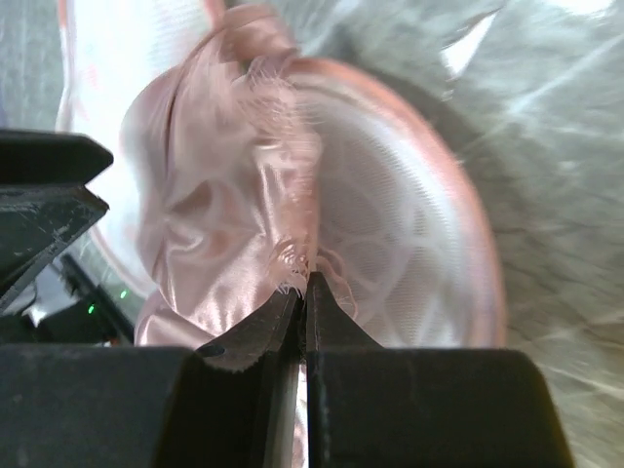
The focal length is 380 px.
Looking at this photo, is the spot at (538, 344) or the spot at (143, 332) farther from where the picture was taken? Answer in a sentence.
Depth comparison of the spot at (538, 344) and the spot at (143, 332): the farther is the spot at (143, 332).
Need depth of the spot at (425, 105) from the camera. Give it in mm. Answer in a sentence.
Measured from the camera, the spot at (425, 105) is 146 millimeters away.
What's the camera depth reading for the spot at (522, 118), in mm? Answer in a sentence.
The camera is separated from the spot at (522, 118) by 127 millimeters.
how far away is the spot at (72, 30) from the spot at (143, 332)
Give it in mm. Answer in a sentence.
Measured in 3D, the distance from the spot at (143, 332) to the spot at (72, 30) is 244 millimeters.
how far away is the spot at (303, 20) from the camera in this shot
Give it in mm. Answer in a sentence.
Measured from the camera, the spot at (303, 20) is 166 millimeters away.
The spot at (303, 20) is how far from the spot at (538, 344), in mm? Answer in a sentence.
Going straight from the spot at (538, 344) to the spot at (303, 20) covers 167 millimeters.
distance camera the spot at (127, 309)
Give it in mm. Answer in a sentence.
The spot at (127, 309) has a depth from the camera of 457 millimeters.
